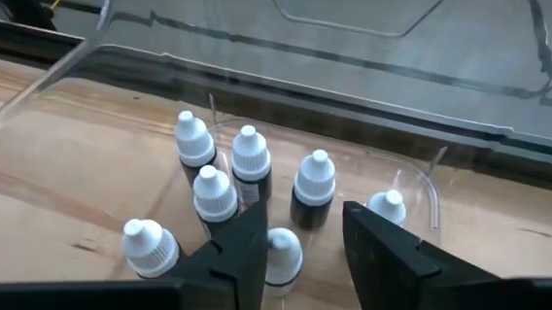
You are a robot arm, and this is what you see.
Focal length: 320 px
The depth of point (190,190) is 17.5 cm.
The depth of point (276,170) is 18.2 cm.
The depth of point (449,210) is 16.9 cm.
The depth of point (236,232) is 8.0 cm.
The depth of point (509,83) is 22.1 cm.
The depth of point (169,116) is 20.9 cm.
